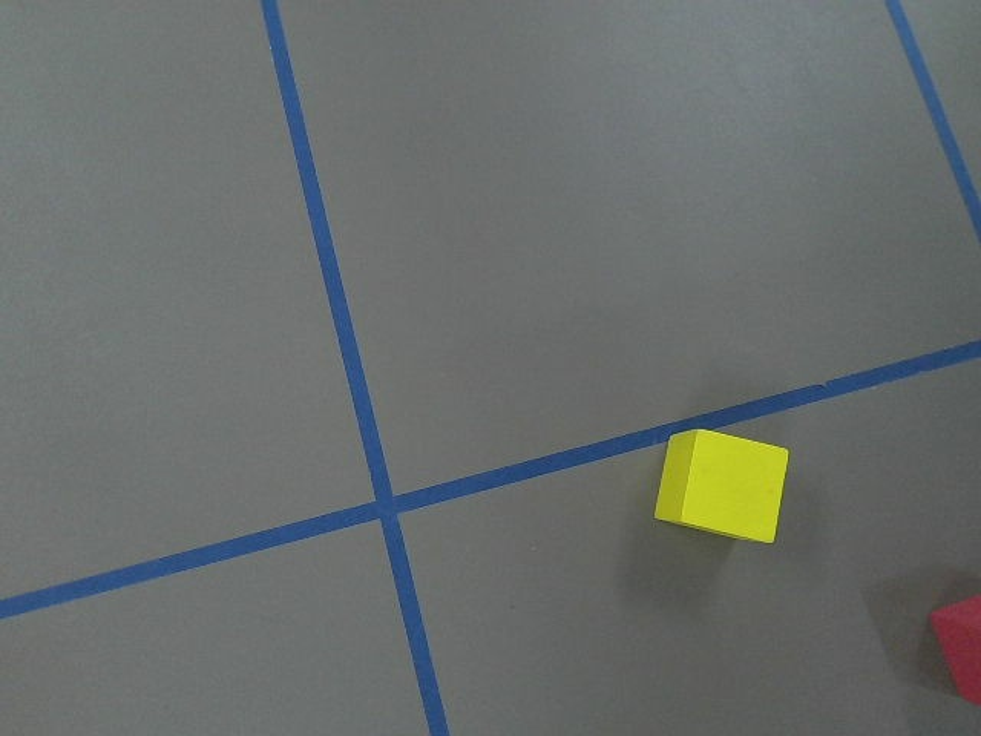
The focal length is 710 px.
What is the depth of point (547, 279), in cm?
42.7
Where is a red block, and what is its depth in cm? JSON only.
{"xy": [958, 643], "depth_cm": 38.9}
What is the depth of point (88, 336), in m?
0.41
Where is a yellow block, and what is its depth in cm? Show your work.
Pixel: (722, 486)
Endpoints: (663, 472), (781, 496)
Size in the image = √((781 − 663)² + (496 − 472)²) = 120 px
Real size ≈ 6.3 cm
Distance from the camera = focal length × real size / size in the image = 710 × 6.3 / 120 = 37.3 cm
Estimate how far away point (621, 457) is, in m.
0.41
